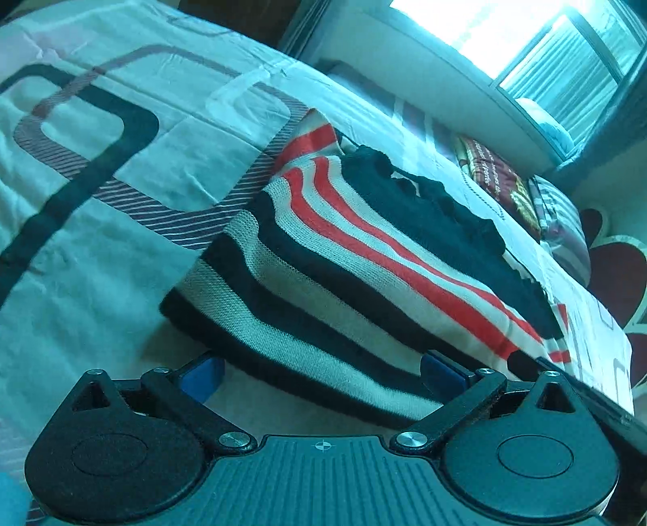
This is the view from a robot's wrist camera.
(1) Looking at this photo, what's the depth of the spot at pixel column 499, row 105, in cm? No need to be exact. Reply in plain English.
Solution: Roughly 142 cm.
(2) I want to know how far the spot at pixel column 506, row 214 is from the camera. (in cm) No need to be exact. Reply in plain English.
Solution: It's about 48 cm away.
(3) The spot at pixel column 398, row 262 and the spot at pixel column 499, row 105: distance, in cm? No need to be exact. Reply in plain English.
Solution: Roughly 194 cm.
